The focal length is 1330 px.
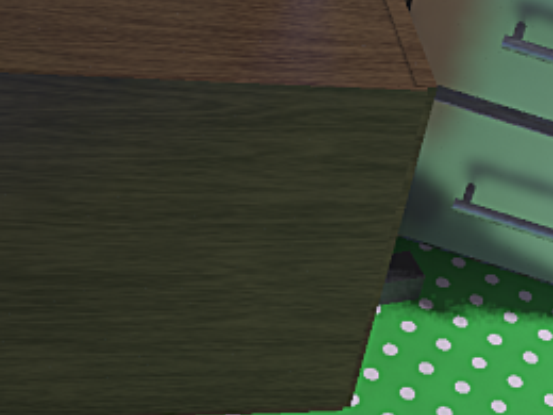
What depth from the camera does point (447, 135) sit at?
44.36 inches

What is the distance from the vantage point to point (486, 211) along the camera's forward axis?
112.2 centimetres

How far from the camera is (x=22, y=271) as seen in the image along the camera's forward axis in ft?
2.98

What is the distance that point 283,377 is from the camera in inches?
40.13

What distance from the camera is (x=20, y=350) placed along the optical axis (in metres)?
0.96

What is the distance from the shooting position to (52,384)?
0.98 m

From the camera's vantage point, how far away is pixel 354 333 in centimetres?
99.7

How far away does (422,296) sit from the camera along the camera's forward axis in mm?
1169

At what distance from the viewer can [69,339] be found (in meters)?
0.96
